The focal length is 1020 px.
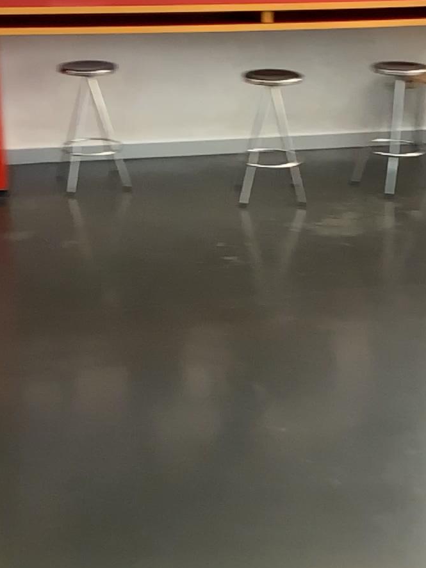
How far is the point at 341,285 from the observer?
389 centimetres

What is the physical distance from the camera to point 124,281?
3.95 metres

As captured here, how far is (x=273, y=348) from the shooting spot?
11.2 feet

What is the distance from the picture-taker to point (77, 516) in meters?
2.60

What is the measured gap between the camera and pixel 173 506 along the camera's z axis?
8.65ft

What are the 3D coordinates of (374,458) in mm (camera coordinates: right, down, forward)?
(442, 476, 2818)

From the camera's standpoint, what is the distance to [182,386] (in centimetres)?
321

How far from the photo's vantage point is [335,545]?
248cm

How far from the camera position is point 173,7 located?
15.5 ft

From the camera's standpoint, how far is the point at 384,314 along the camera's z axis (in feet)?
12.0

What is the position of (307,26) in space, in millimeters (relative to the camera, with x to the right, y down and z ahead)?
(455, -1240, 4863)
